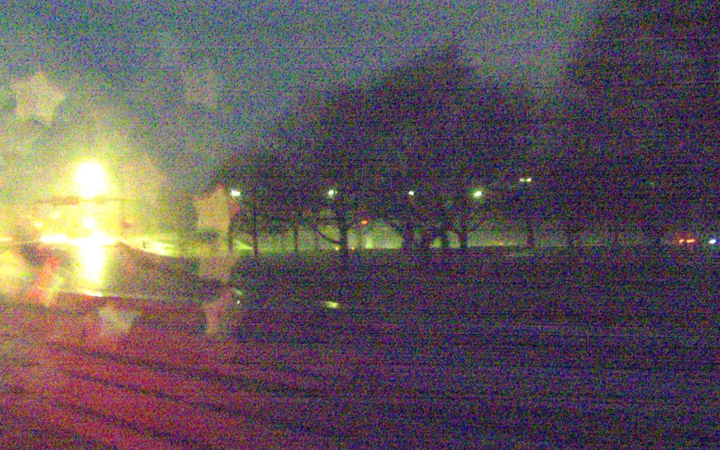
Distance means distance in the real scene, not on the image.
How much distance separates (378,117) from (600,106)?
41.7 feet

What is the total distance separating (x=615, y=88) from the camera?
686 inches

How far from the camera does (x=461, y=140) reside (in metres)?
29.1

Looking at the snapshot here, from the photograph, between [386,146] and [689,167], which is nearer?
[689,167]

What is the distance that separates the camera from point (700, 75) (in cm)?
1775

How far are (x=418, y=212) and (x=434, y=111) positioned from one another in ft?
18.7

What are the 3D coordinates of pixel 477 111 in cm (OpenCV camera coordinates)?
(508, -488, 3071)

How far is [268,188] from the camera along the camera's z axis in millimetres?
43780

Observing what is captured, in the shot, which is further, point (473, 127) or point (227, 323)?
point (473, 127)

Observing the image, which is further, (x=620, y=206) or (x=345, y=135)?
(x=345, y=135)

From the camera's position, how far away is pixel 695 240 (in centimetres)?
2156

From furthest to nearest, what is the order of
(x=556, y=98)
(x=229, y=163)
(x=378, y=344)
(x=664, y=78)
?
(x=229, y=163)
(x=556, y=98)
(x=664, y=78)
(x=378, y=344)

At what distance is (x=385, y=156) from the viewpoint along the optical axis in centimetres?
2972

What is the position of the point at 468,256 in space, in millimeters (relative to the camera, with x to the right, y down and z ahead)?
(9519, 2796, 62091)

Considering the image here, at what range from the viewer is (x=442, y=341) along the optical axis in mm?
10352

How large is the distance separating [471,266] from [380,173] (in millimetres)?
32593

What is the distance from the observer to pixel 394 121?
30.0 m

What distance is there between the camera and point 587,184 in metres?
20.1

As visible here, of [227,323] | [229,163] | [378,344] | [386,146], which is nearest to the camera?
[378,344]

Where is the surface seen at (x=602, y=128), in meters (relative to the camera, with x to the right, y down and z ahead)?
(6.80, -2.67, 20.32)

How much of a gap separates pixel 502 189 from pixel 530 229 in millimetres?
20974

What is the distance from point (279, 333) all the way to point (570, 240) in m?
52.5

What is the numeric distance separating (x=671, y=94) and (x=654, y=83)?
9.85ft
